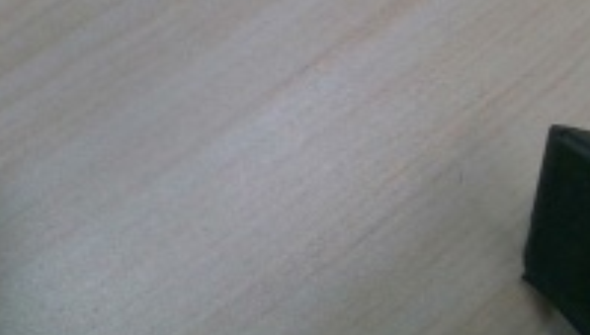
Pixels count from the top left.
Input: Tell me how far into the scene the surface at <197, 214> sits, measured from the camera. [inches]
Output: 4.2 inches from the camera.
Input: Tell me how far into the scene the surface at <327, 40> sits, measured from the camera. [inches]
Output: 4.8 inches from the camera.
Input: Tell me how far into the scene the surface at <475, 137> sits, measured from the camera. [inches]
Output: 4.7 inches from the camera.
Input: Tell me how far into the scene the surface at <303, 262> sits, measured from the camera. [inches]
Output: 4.2 inches from the camera.
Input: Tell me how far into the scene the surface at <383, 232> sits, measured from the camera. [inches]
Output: 4.3 inches from the camera.
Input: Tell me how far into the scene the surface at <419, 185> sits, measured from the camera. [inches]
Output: 4.5 inches from the camera.
